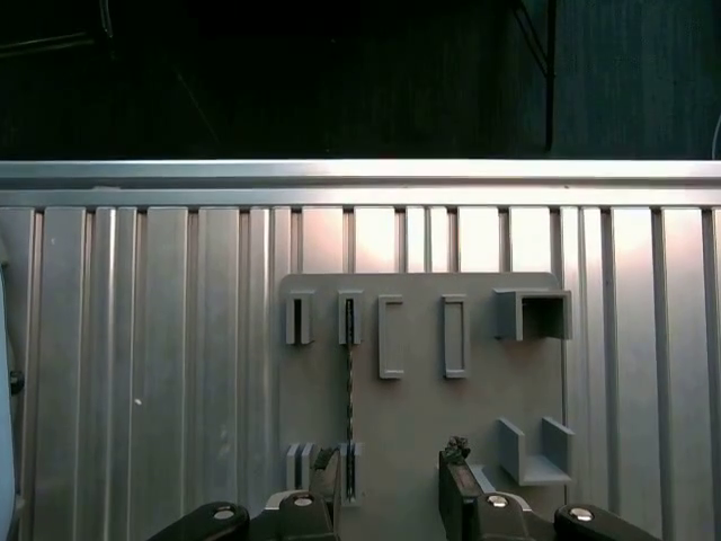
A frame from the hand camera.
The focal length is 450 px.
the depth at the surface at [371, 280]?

33.2cm

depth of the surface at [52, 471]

33.0cm

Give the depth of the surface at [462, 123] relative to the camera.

119.2cm

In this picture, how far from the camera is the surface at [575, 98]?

120.4cm

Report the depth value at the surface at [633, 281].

34.1cm

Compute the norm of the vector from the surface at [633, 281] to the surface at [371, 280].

20.3cm

